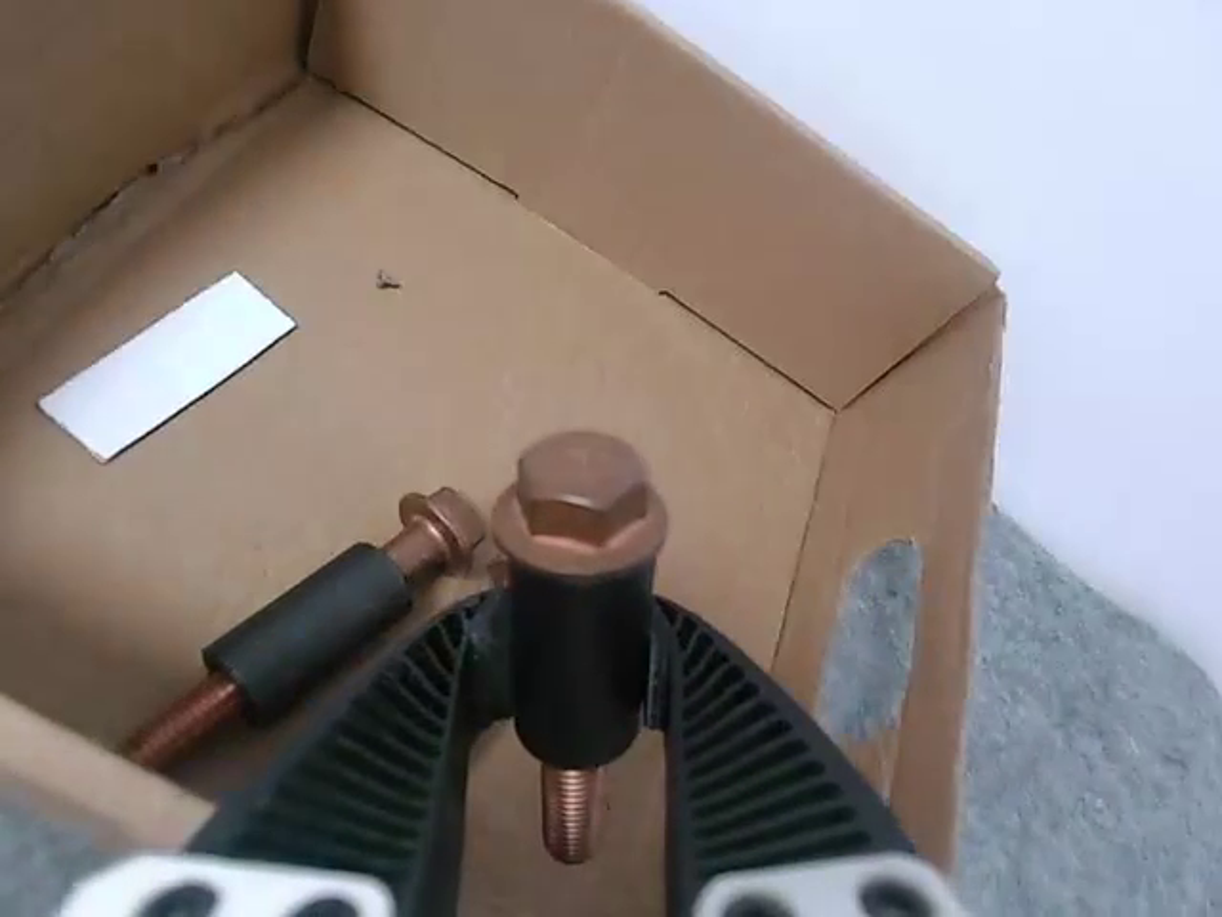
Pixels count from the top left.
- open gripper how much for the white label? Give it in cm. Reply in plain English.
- It's about 1.8 cm across.
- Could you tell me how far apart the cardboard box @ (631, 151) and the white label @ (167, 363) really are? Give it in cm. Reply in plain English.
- Somewhere around 12.1 cm.
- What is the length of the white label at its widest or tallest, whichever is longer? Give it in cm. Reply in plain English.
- 4.9 cm end to end.
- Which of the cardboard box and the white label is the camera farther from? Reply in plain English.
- The cardboard box.
